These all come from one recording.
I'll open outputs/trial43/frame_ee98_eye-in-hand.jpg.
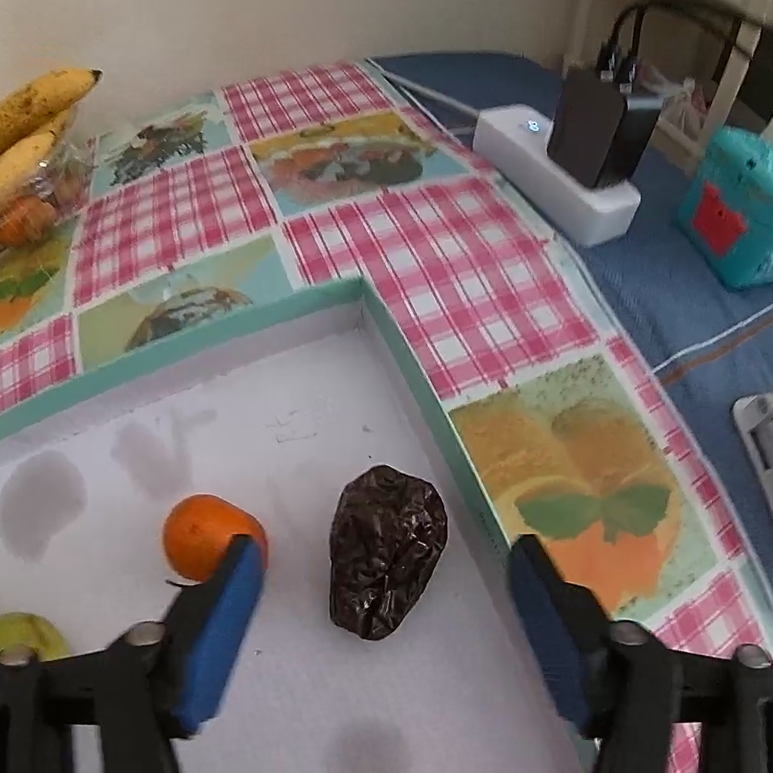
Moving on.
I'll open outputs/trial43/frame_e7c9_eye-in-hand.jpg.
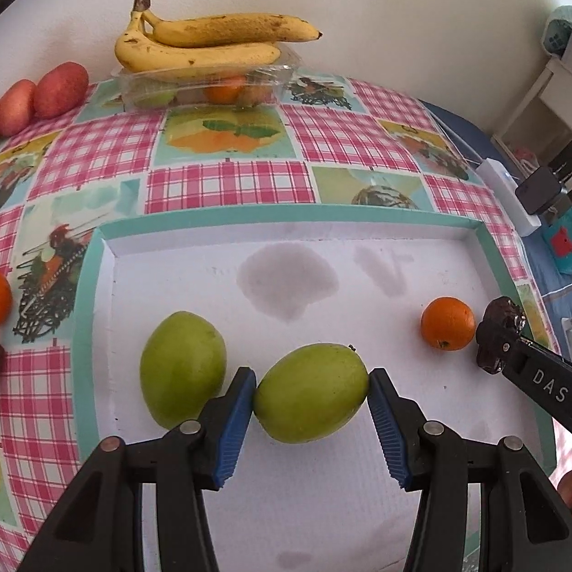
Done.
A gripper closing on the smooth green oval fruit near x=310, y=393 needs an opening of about 49 millimeters.
